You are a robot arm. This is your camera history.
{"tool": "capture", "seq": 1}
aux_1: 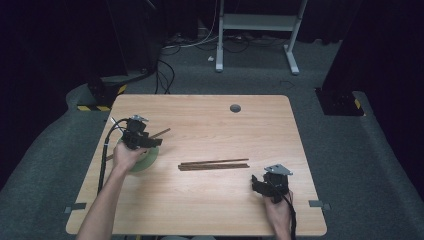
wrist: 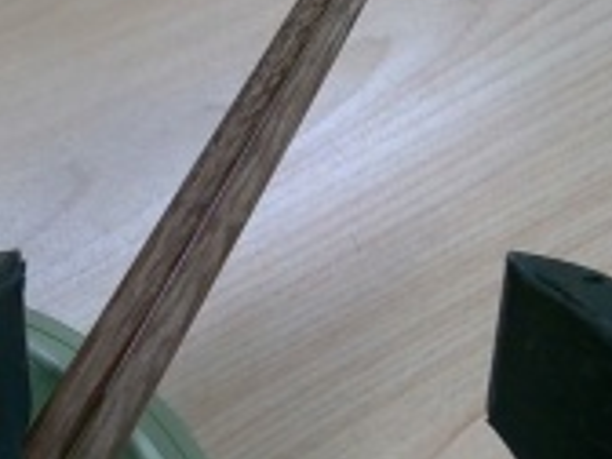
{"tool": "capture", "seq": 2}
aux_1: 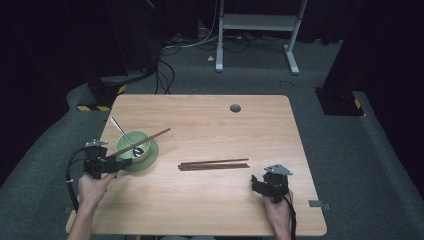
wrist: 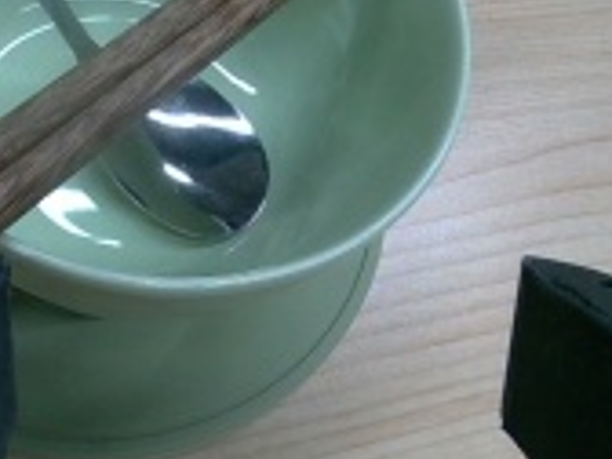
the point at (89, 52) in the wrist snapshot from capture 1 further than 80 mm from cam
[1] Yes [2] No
[1] Yes
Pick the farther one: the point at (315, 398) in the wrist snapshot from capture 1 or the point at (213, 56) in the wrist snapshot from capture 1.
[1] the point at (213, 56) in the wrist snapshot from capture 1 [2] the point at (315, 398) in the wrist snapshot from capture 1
[1] the point at (213, 56) in the wrist snapshot from capture 1
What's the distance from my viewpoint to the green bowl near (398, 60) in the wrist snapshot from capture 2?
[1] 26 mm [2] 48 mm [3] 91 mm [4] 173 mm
[4] 173 mm
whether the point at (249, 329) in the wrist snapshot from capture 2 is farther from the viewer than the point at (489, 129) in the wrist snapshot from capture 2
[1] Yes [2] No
[2] No
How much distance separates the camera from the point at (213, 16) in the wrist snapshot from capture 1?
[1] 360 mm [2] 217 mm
[2] 217 mm
